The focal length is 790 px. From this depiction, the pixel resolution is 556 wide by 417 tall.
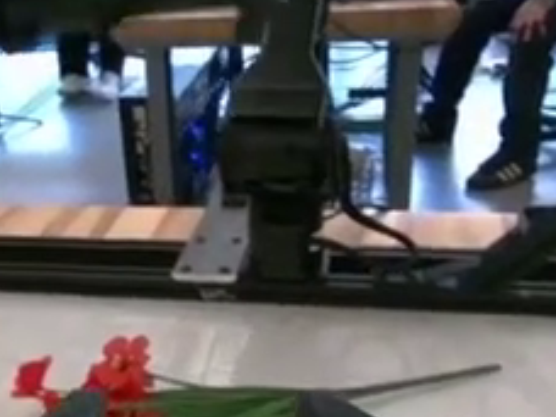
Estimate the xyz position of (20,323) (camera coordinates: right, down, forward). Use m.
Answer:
(-0.200, 0.088, 0.585)

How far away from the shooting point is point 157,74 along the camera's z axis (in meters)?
1.97

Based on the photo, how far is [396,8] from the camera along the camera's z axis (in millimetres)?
1907

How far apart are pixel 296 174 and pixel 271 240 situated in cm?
6.3

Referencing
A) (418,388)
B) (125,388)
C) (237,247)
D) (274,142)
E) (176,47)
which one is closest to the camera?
(125,388)

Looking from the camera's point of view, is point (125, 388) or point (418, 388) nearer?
point (125, 388)

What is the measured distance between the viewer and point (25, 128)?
4089 mm

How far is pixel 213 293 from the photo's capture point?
615 millimetres

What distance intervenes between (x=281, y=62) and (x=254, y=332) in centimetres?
19.0

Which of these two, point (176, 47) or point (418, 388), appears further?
point (176, 47)

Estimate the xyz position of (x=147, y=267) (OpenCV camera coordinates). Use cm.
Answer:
(-11.0, 4.9, 65.2)

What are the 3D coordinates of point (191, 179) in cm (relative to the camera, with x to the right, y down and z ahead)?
(-25.3, -8.1, 225.3)

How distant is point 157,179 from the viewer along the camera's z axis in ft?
6.80

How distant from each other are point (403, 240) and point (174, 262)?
18.5cm

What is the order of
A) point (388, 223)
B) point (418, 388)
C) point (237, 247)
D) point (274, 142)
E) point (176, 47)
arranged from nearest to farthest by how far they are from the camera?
point (418, 388) → point (274, 142) → point (237, 247) → point (388, 223) → point (176, 47)

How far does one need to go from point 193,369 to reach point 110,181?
9.469 ft

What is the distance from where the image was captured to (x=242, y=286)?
2.012 feet

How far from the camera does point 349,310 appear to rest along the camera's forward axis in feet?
1.97

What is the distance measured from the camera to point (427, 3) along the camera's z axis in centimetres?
192.5

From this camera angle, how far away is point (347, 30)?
75.54 inches

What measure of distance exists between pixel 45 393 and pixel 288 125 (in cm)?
24.4

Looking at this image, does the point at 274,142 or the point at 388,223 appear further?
the point at 388,223

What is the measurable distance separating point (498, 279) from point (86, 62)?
14.153 feet
